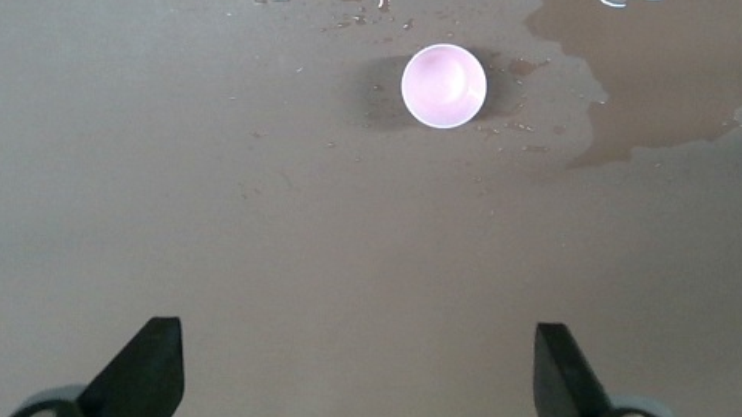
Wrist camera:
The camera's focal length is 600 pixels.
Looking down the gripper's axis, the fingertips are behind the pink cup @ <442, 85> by 41.6 cm.
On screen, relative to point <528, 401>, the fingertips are higher.
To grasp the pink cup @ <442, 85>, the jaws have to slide right.
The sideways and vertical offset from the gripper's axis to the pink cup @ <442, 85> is 5.3 cm to the right and 6.8 cm up.
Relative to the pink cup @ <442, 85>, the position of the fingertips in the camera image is lower.
